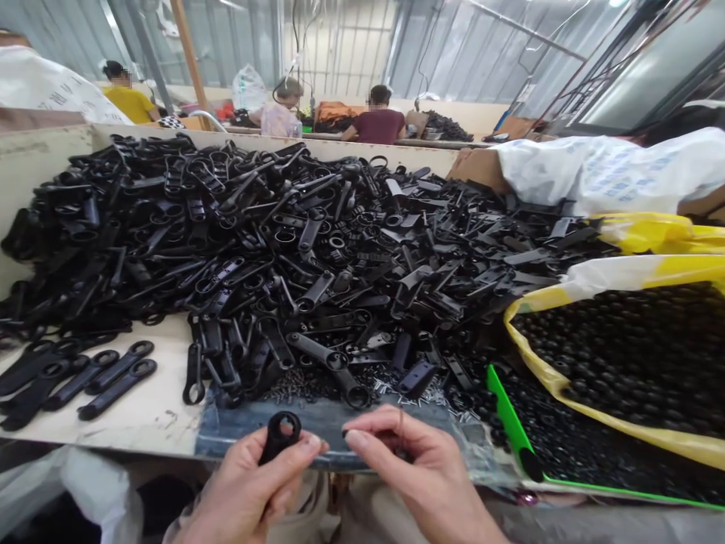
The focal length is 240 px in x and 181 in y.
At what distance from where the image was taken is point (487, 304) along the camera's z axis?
0.39m

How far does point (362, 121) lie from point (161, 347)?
2.32m

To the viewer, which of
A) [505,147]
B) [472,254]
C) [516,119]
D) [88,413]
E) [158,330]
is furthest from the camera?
[516,119]

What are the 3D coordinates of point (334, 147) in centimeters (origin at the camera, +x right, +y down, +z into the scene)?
(-6.1, -33.2, 47.3)

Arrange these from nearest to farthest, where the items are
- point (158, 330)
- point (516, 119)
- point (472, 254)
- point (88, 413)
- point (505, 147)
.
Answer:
point (88, 413) < point (158, 330) < point (472, 254) < point (505, 147) < point (516, 119)

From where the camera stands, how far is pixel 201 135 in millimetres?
394

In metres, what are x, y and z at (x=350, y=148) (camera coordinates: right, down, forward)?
(-0.030, -0.329, 0.481)

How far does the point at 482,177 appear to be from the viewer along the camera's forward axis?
582mm

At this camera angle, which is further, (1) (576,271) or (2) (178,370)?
(1) (576,271)

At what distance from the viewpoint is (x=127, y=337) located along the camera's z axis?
0.31 m

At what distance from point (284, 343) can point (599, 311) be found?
1.582ft

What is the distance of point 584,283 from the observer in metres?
0.38

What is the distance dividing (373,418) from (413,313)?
19.0 cm

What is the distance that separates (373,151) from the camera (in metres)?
0.49

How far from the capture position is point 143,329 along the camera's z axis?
1.062 feet

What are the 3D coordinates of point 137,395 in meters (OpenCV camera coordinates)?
(-0.292, 0.213, 0.254)

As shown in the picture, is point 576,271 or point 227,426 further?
point 576,271

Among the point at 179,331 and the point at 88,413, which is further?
the point at 179,331

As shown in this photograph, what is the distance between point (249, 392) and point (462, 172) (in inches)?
26.02

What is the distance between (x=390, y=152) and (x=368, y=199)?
0.16 m

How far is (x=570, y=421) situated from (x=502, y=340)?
127 millimetres

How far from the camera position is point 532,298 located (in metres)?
0.39

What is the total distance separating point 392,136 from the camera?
1.99m
